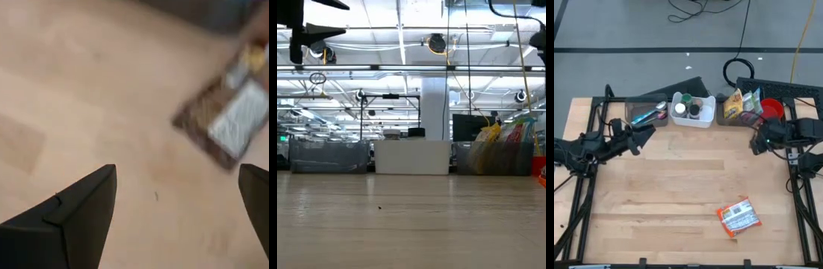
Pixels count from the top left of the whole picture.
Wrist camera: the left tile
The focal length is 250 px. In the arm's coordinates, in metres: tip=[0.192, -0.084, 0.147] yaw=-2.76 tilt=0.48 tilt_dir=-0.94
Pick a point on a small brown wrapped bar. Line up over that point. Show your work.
Small brown wrapped bar: at (238, 113)
Going straight down, the gripper lands at: (181, 164)
Gap right in the picture: about 0.054 m
Gap up in the picture: about 0.049 m
Picture right, in the arm's axes = (cos(yaw), sin(yaw)) = (cos(-2.76), sin(-2.76)) = (-0.928, -0.372)
Picture up, in the arm's axes = (-sin(yaw), cos(yaw)) = (0.372, -0.928)
Move = gap right * picture right + gap up * picture up = 0.054 * (-0.928, -0.372) + 0.049 * (0.372, -0.928) = (-0.032, -0.066) m
Target = tip + move = (0.192, -0.084) + (-0.032, -0.066) = (0.160, -0.150) m
Distance to move = sqrt((-0.032)^2 + (-0.066)^2) = 0.073 m
Lined up to begin with (within 0.02 m)? 0.073 >= 0.02, so no
